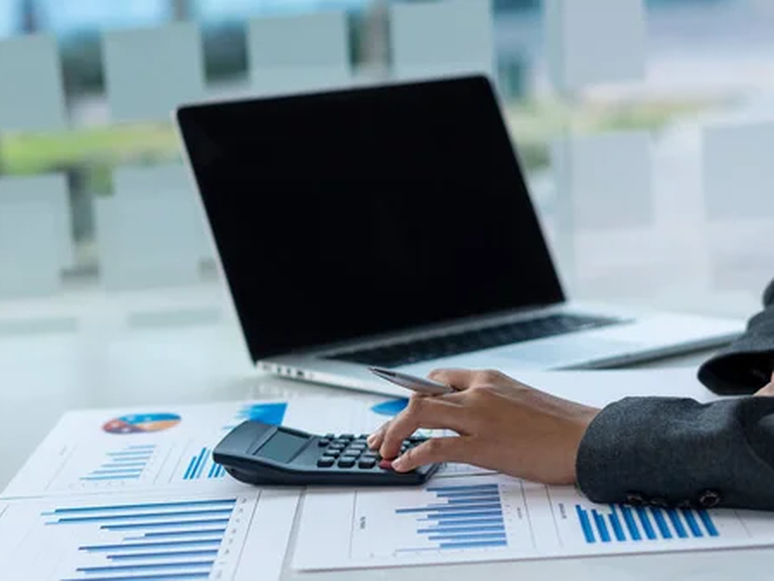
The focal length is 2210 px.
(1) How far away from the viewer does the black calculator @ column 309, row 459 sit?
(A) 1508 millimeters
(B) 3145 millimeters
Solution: (A) 1508 millimeters
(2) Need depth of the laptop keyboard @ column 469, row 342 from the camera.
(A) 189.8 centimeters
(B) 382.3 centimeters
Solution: (A) 189.8 centimeters
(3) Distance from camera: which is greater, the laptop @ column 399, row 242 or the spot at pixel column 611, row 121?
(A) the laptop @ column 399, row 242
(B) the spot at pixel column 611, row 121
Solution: (B) the spot at pixel column 611, row 121
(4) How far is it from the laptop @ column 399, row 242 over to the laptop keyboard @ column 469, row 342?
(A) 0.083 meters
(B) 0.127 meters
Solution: (B) 0.127 meters
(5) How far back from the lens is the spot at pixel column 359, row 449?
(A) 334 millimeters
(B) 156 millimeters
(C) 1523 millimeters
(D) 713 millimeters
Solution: (C) 1523 millimeters
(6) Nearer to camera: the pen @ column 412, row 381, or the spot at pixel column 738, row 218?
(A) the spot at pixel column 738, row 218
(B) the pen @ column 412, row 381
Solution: (B) the pen @ column 412, row 381
